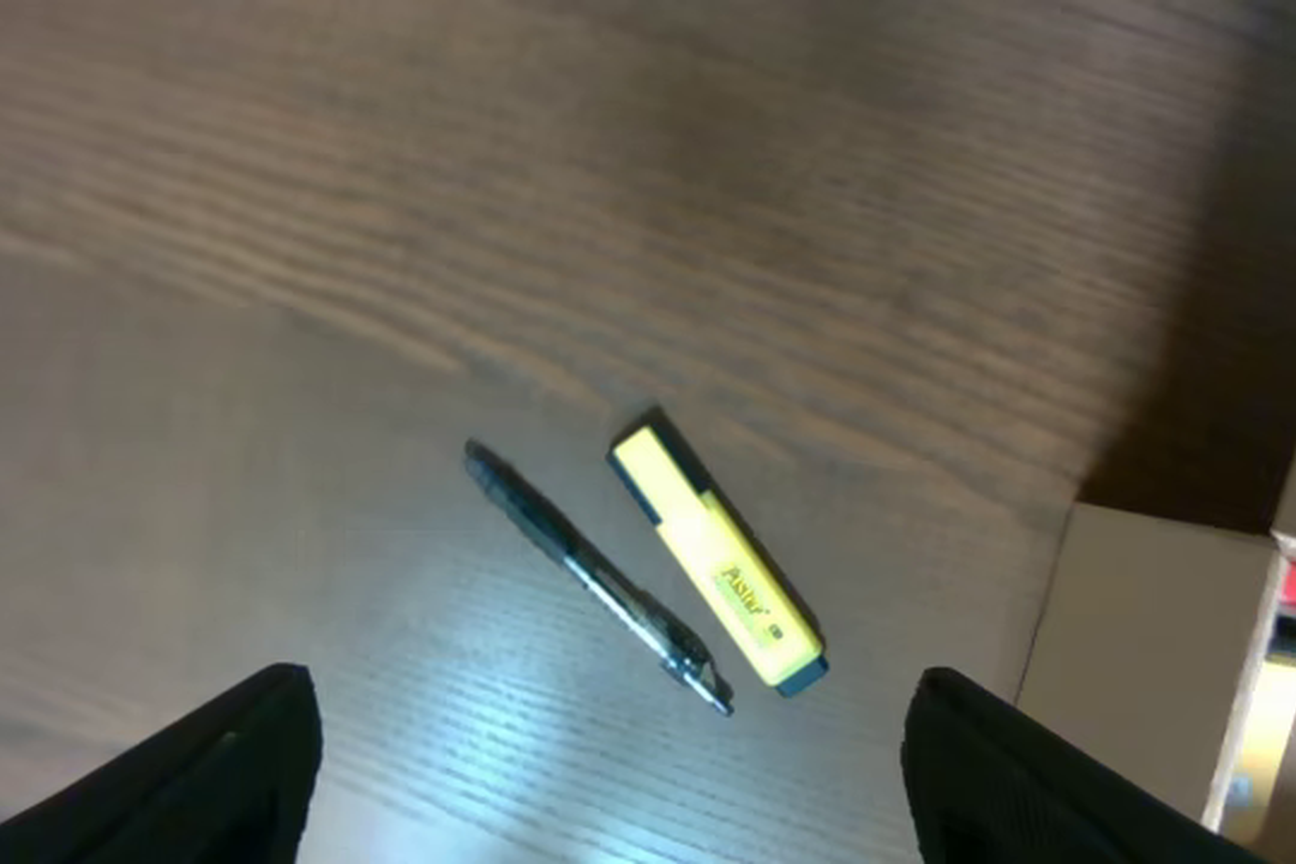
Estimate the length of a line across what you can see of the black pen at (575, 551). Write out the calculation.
Physical size ≈ 14.3 cm
Endpoints: (466, 446), (727, 698)
Size in the image = √((727 - 466)² + (698 - 446)²) = 363 px
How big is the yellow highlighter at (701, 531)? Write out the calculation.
Physical size ≈ 11.8 cm
Endpoints: (629, 425), (806, 685)
Size in the image = √((806 - 629)² + (685 - 425)²) = 315 px
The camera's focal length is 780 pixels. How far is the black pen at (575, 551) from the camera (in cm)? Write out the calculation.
Depth = focal length × physical size / size in the image = 780 × 14.3 / 363 = 30.7 cm
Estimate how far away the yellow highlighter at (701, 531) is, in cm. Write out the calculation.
Depth = focal length × physical size / size in the image = 780 × 11.8 / 315 = 29.2 cm
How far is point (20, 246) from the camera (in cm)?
31.4
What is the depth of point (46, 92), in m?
0.311
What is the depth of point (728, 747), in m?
0.309
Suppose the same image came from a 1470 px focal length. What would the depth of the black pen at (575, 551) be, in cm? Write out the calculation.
Depth = focal length × physical size / size in the image = 1470 × 14.3 / 363 = 57.9 cm
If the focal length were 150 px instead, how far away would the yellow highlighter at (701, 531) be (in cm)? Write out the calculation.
Depth = focal length × physical size / size in the image = 150 × 11.8 / 315 = 5.6 cm
